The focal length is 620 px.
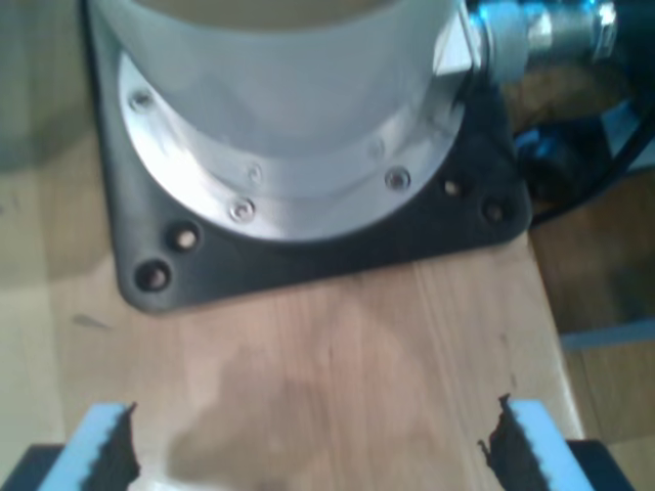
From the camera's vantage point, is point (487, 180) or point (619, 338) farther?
point (619, 338)

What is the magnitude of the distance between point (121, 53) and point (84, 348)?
10.5cm

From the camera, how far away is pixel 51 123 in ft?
0.77

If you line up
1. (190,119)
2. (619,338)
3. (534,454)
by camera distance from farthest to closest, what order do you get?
(619,338), (190,119), (534,454)

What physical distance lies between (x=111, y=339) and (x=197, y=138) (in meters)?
0.09

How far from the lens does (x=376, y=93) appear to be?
0.12m

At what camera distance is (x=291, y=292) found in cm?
21.9

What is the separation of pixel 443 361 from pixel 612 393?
0.79m

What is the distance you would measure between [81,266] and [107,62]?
0.246ft

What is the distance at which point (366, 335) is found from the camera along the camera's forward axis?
21.5cm

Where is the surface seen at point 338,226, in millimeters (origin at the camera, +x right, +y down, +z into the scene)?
(3, -8, 201)

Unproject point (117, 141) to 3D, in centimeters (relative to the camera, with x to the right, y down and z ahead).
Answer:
(-7.5, -3.9, 22.4)

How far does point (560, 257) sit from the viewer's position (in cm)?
97.0

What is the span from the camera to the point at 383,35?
101 mm

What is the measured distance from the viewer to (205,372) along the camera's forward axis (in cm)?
21.3

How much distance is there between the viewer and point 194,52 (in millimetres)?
103

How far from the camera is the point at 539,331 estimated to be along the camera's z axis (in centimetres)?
21.5

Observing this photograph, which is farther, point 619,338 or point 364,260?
point 619,338

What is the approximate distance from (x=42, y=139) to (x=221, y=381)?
11.1 cm

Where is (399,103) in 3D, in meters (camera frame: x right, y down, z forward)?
(0.015, -0.031, 0.131)

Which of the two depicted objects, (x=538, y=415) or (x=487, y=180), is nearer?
(x=538, y=415)

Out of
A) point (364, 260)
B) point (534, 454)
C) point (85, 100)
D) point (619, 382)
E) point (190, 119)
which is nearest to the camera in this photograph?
point (534, 454)

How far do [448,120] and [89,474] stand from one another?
0.14 meters
